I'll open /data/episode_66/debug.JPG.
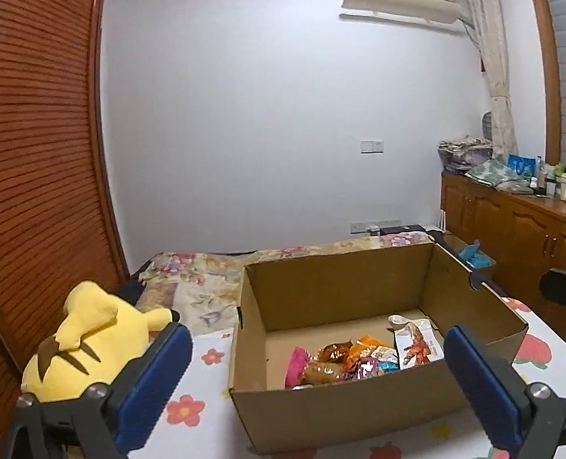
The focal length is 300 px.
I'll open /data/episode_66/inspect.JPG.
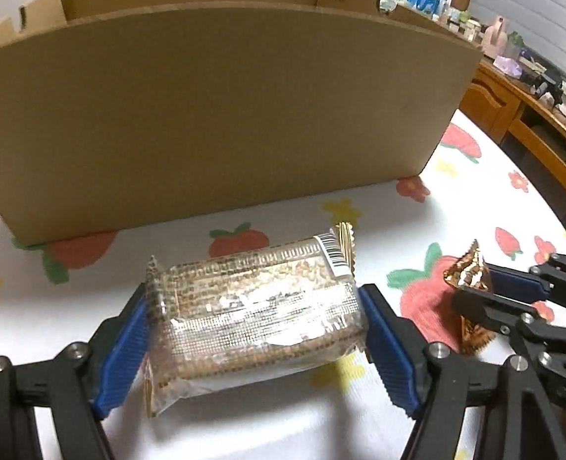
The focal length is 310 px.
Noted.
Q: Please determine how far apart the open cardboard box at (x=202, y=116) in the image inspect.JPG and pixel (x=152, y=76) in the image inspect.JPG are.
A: Measured point to point, the open cardboard box at (x=202, y=116) in the image inspect.JPG and pixel (x=152, y=76) in the image inspect.JPG are 0.1 ft apart.
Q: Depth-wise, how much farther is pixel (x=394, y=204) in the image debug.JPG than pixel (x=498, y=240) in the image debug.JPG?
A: The front-to-back separation from pixel (x=498, y=240) in the image debug.JPG back to pixel (x=394, y=204) in the image debug.JPG is 2.2 ft.
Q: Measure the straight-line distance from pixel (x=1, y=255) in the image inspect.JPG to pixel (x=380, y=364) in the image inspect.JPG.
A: The straight-line distance between pixel (x=1, y=255) in the image inspect.JPG and pixel (x=380, y=364) in the image inspect.JPG is 0.7 ft.
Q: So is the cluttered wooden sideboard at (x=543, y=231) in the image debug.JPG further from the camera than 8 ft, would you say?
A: no
